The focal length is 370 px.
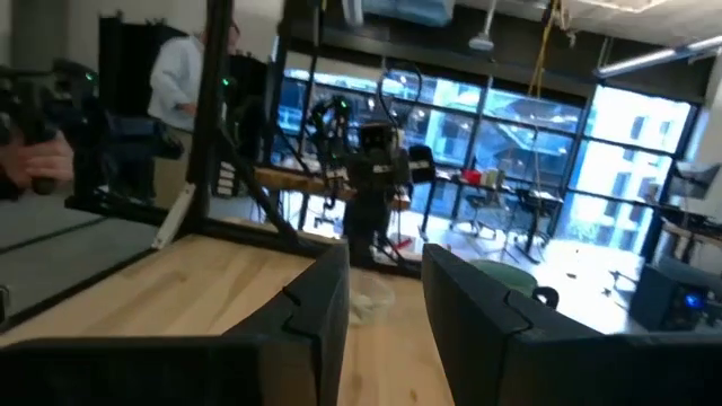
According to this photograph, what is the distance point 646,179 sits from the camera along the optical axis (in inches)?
167.70

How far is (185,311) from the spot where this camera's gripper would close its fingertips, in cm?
47.1

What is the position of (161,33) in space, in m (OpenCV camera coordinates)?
(-1.147, -0.982, 2.133)

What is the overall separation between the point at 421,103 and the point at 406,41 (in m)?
0.720

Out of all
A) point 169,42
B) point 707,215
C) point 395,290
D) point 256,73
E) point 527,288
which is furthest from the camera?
point 707,215

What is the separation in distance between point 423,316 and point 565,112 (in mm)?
4491

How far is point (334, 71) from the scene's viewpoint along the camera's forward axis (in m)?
4.272

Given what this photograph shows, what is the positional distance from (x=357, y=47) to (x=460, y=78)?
49.42 inches

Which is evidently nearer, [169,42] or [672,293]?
[169,42]

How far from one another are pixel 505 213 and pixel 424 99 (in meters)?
1.642

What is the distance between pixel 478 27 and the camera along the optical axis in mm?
4157

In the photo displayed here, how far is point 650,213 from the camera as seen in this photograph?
4290 mm

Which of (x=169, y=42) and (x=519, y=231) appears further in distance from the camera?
(x=519, y=231)

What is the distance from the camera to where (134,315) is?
18.15 inches

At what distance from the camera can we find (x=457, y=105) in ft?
14.204

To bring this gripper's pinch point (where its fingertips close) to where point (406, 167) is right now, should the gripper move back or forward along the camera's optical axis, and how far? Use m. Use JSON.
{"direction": "forward", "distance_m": 0.480}

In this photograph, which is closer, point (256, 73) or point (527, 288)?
point (527, 288)

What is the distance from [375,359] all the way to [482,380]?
433mm

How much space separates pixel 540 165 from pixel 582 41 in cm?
144.4

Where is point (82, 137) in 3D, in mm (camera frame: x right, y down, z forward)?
(-561, -131, 742)

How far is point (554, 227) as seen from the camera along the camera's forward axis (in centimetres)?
442.8

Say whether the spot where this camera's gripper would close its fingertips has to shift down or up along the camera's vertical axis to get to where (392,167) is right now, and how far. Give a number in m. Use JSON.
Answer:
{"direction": "up", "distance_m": 0.073}

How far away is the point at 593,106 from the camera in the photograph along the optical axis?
4229 millimetres

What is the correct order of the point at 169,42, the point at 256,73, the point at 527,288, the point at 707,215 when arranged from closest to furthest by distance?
the point at 527,288
the point at 169,42
the point at 256,73
the point at 707,215

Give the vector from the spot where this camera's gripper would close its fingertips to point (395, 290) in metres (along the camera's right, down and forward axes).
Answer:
(0.060, 0.151, 0.591)

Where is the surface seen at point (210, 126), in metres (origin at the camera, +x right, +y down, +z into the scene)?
(-0.297, -0.149, 0.737)

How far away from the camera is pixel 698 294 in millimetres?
2773
